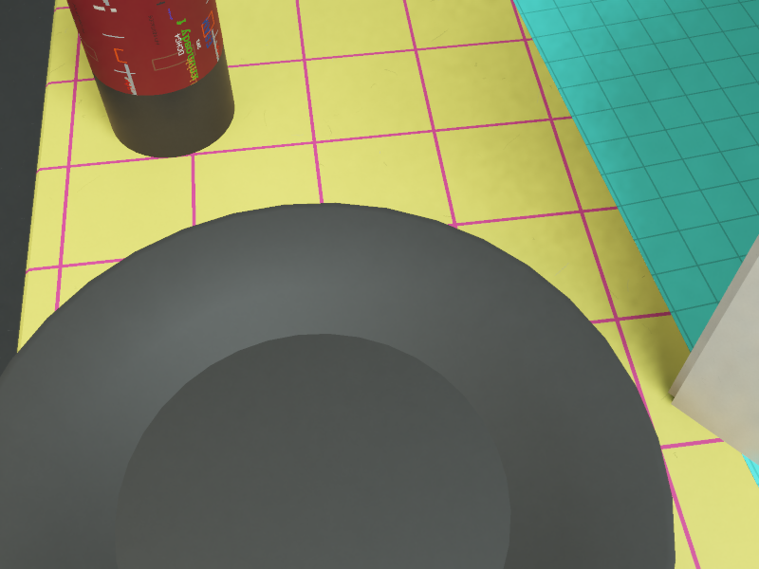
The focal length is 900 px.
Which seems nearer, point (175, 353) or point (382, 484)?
point (382, 484)

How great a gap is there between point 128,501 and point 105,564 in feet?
0.08

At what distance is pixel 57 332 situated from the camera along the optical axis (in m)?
0.34

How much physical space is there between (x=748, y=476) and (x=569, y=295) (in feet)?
0.32

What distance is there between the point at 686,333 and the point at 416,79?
0.600 feet

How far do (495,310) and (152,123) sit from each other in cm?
17.6

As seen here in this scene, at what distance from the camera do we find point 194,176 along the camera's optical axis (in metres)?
0.41

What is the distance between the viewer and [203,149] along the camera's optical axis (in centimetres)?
42.4

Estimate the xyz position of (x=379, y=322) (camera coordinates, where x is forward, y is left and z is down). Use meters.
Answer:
(0.363, 0.000, 0.015)

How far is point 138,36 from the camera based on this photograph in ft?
1.19

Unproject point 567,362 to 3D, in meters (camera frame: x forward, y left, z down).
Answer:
(0.339, -0.071, 0.030)

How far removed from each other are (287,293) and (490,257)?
0.08 meters

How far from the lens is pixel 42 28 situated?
1502 millimetres

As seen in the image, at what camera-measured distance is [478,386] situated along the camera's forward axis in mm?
347

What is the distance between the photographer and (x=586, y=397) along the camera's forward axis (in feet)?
1.09

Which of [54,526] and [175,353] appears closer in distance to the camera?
[54,526]

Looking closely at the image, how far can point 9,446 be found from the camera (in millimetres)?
320

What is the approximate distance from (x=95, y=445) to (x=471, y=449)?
0.14 m

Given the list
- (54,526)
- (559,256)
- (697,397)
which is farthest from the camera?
(559,256)

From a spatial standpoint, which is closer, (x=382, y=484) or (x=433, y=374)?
(x=382, y=484)

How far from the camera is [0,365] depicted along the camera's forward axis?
3.752 feet

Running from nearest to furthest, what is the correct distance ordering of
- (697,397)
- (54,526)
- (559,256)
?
1. (54,526)
2. (697,397)
3. (559,256)

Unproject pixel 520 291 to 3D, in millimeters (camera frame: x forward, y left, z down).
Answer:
(354, -56, 3)
